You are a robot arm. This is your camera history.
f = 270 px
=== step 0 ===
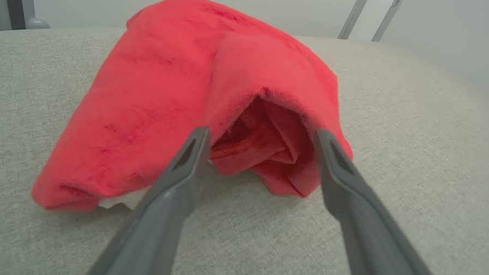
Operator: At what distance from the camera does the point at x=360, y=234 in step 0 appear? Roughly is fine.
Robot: 6 cm.
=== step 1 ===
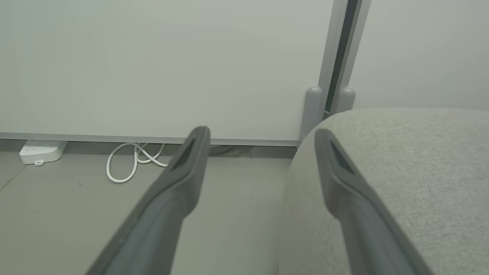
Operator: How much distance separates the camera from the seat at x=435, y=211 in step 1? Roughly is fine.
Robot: 19 cm.
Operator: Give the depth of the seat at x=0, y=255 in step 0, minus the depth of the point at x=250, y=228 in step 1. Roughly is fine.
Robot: -47 cm.
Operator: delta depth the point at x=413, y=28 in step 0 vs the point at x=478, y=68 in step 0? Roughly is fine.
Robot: 16 cm.
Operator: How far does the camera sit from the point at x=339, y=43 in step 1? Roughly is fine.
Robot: 56 cm.
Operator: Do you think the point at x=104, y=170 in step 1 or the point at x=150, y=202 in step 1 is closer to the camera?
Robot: The point at x=150, y=202 in step 1.
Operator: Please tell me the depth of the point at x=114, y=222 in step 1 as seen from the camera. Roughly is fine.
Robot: 60 cm.
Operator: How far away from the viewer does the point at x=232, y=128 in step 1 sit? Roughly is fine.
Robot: 69 cm.
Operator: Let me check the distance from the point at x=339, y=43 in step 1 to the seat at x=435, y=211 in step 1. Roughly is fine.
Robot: 46 cm.
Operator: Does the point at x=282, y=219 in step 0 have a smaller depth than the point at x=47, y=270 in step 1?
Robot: Yes.
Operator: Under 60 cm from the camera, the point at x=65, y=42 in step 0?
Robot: Yes.
